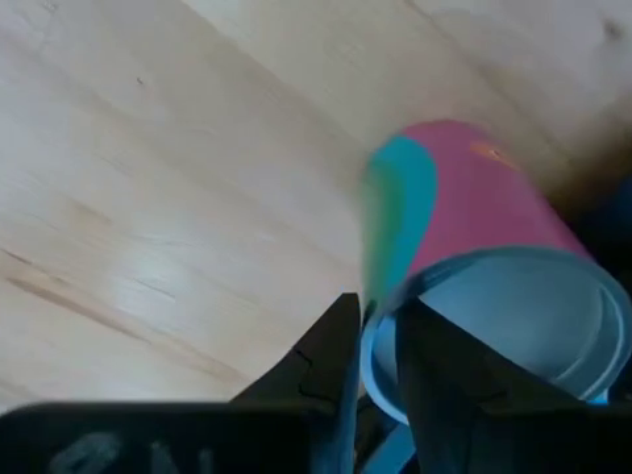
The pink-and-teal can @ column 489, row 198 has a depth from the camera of 4.0 inches.
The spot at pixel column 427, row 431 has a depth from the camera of 3.1 inches.
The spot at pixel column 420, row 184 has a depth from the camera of 4.6 inches.
